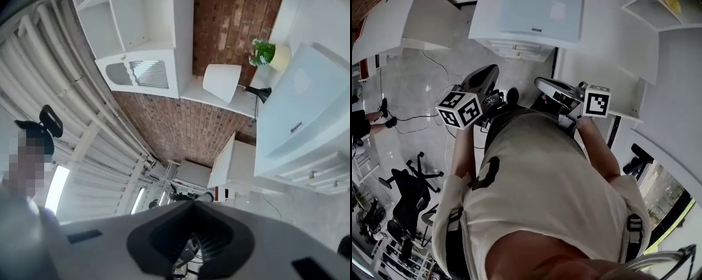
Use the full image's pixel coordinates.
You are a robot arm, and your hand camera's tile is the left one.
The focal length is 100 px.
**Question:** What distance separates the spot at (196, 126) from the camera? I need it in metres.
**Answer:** roughly 1.343 m

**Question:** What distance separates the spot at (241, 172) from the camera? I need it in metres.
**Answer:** roughly 0.858 m

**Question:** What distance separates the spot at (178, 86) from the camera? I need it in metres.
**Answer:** roughly 0.597 m

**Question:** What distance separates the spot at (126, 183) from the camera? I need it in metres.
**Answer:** roughly 2.913 m

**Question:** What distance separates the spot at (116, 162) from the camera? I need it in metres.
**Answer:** roughly 2.415 m

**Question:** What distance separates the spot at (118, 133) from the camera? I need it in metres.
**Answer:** roughly 1.931 m

